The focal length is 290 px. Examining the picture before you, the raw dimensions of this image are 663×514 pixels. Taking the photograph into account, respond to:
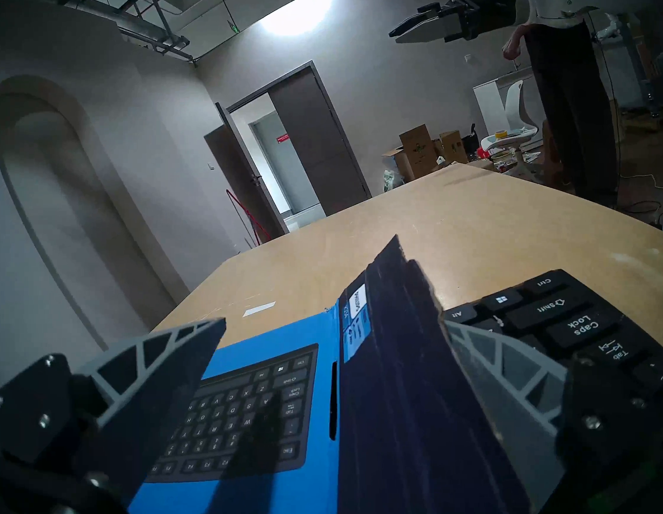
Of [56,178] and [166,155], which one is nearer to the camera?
[56,178]

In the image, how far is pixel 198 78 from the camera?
3.88 metres

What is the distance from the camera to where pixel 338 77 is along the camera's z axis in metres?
3.75

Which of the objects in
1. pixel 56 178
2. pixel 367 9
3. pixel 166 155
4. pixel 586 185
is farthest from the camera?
pixel 367 9

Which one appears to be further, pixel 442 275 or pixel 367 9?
pixel 367 9

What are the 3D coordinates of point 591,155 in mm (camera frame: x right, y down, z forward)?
(1322, -499, 1226)

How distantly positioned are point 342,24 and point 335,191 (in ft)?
7.67

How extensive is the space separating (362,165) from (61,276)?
12.334 feet

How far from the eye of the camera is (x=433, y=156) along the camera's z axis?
10.801 feet

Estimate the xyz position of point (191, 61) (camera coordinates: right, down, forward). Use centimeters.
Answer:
(-212.4, -295.0, 379.7)

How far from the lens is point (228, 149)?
3870mm

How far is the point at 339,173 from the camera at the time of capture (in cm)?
426.7

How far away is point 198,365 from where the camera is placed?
0.09 metres

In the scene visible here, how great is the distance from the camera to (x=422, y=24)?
0.30m

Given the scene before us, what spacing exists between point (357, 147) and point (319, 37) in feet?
5.32

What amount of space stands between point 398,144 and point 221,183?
2524 mm

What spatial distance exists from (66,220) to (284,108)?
331.9 centimetres

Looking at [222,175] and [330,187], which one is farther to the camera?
[330,187]

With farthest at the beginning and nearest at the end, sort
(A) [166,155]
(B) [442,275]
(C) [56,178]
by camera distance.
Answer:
(A) [166,155] > (C) [56,178] > (B) [442,275]

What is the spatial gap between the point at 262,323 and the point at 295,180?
5.81m

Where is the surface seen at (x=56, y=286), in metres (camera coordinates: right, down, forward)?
(-1.321, 0.155, 1.156)

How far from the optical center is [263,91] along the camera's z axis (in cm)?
391.4

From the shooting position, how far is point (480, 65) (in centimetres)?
346.3
